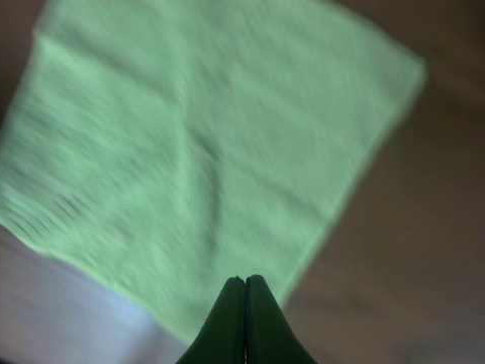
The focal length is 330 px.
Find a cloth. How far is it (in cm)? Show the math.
Pixel: (206, 111)
Opposite edges: (37, 36), (335, 217)
Apparent size = √((335 − 37)² + (217 − 36)²) = 349 px
True size ≈ 30.0 cm
Distance = focal length × true size ÷ apparent size = 330 × 30.0 ÷ 349 = 28.4 cm
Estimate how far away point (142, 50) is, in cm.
27.4
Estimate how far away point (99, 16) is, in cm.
27.4
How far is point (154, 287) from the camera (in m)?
0.300
